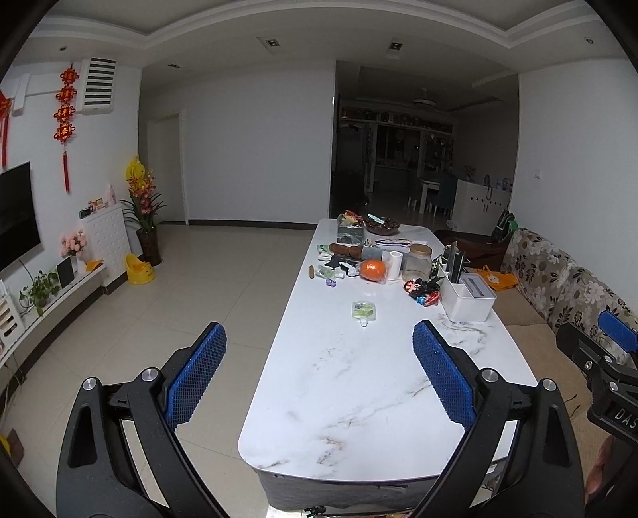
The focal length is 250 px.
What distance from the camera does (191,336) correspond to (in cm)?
153.8

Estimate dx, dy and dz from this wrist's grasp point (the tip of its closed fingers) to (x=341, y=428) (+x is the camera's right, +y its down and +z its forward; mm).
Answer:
(42, 317, 288)

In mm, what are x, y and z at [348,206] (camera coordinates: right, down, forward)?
(446, -848, 3897)

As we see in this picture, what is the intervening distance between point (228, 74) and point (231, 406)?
3981 mm

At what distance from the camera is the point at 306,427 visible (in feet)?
1.374

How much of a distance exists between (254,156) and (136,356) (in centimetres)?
294.1

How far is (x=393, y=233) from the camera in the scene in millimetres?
1464

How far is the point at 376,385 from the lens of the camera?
522 mm

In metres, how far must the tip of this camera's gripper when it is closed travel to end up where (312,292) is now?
0.763

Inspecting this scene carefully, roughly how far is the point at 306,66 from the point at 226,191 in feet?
7.292

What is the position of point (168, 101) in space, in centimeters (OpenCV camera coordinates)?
(-253.0, -259.8, 283.1)

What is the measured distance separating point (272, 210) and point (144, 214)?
1857 millimetres

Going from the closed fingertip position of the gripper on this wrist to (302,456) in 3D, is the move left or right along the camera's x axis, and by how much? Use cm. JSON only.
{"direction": "left", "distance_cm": 3.5}

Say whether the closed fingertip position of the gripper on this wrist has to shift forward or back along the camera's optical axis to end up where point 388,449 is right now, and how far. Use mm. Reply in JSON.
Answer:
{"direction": "forward", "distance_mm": 235}

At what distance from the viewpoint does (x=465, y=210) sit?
3268 mm

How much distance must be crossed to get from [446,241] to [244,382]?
1.903 meters

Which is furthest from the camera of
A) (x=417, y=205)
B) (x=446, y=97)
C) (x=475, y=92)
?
(x=417, y=205)

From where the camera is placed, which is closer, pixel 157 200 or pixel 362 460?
pixel 362 460

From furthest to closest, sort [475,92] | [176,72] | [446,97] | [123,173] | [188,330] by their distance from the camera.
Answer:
[446,97], [475,92], [176,72], [123,173], [188,330]

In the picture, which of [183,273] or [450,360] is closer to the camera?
[450,360]

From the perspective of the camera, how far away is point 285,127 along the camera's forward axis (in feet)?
9.977

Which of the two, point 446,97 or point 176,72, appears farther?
point 446,97

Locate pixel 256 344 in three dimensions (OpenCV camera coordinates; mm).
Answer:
(-434, 578, 1540)

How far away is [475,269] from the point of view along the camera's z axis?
1.856 meters

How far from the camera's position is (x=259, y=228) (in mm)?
3621

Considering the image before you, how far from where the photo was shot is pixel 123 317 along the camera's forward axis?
1.569 meters

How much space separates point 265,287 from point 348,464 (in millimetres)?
1927
